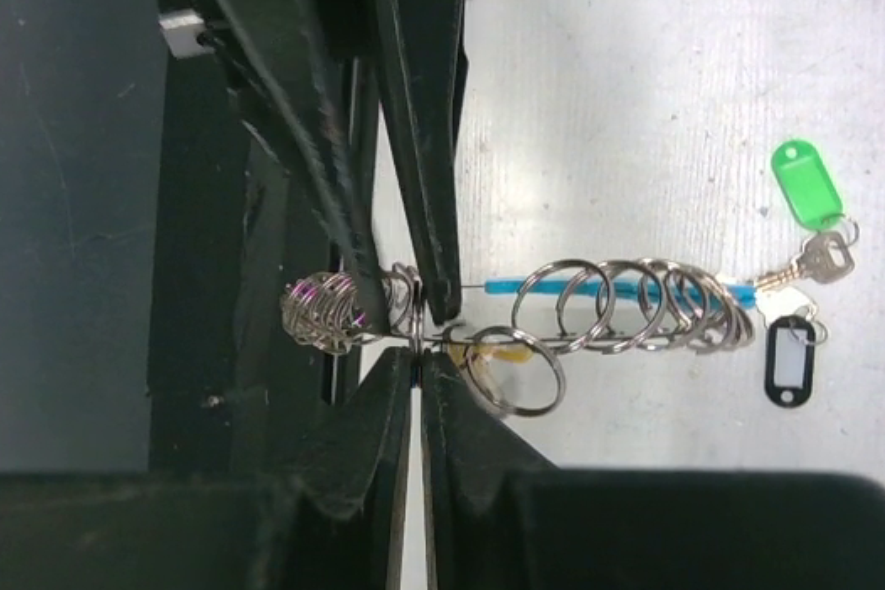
Width-wise, the green-tagged key comes in at 24 millimeters.
The green-tagged key has a depth from the camera of 341 millimeters.
Lengthwise, the green-tagged key comes in at around 50 millimeters.
